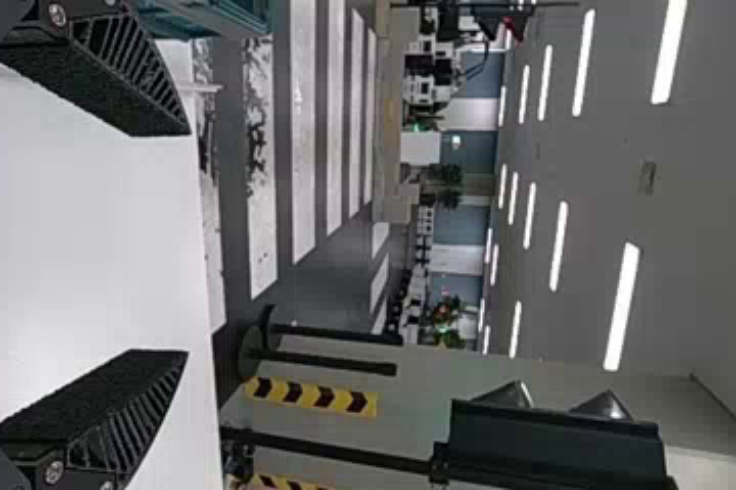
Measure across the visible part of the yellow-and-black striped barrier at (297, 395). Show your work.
True size ≈ 78.4 cm
Endpoints: (245, 388), (377, 406)
Size in the image = √((377 - 245)² + (406 - 388)²) = 133 px
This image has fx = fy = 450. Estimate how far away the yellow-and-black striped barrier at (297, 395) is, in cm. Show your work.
Depth = focal length × true size / size in the image = 450 × 78.4 / 133 = 265.3 cm
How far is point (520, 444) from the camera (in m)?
1.597
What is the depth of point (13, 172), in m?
0.360
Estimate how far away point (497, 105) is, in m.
12.304
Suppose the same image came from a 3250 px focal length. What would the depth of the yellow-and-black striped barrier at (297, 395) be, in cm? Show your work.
Depth = focal length × true size / size in the image = 3250 × 78.4 / 133 = 1915.8 cm
